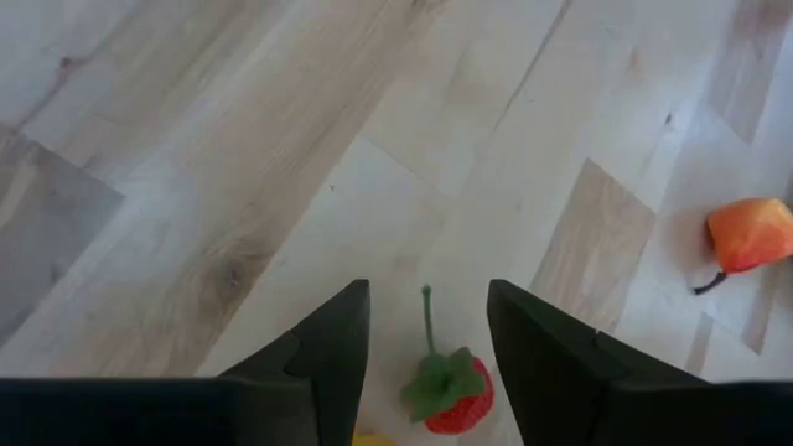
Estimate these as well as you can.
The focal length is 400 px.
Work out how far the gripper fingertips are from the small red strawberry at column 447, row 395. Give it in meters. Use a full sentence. From the fingertips, the distance to the small red strawberry at column 447, row 395 comes to 0.037 m.
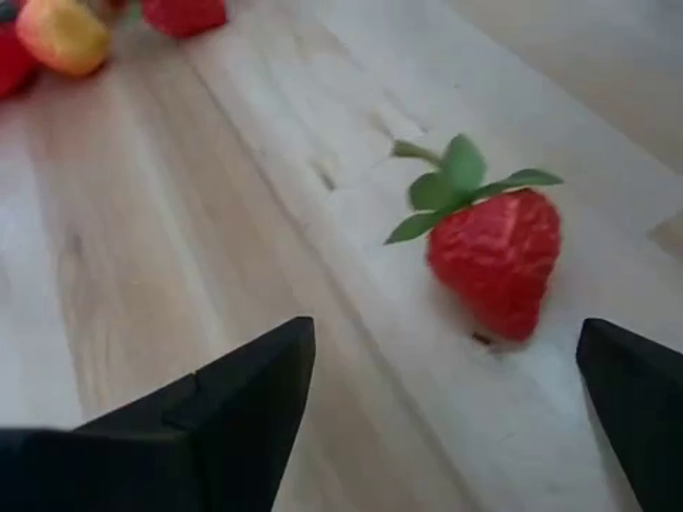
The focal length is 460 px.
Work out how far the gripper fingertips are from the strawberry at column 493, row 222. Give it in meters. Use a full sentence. From the fingertips, the distance to the strawberry at column 493, row 222 comes to 0.029 m.
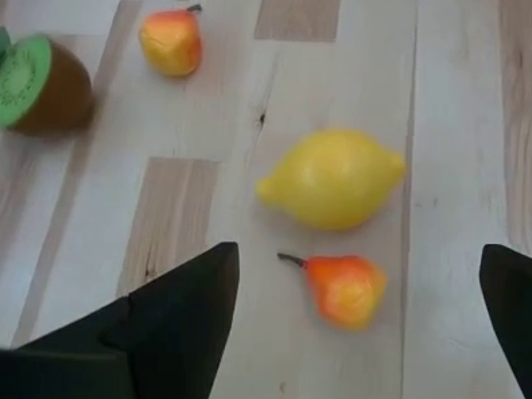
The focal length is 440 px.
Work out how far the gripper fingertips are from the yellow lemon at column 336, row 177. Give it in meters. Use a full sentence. From the fingertips, the distance to the yellow lemon at column 336, row 177 comes to 0.070 m.
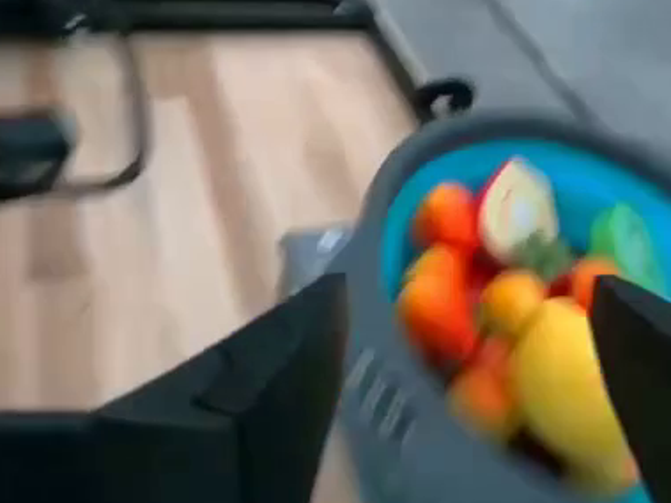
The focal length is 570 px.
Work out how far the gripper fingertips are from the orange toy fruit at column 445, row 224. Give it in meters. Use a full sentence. From the fingertips, the distance to the orange toy fruit at column 445, row 224 comes to 0.148 m.
